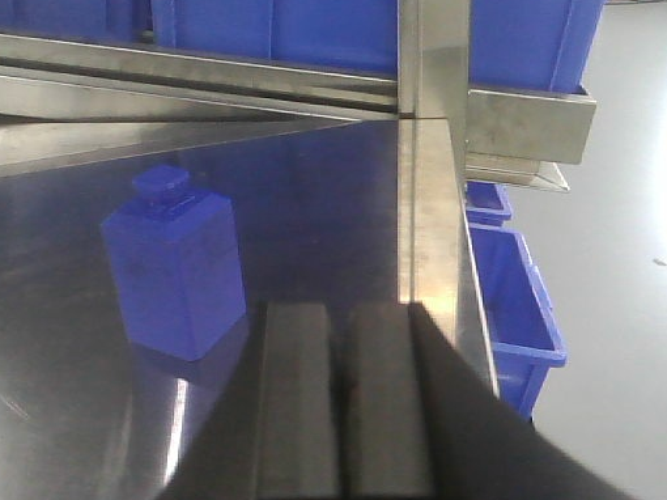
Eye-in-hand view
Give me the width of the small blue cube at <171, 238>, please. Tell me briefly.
The estimated width of the small blue cube at <171, 238> is 6.0 cm.

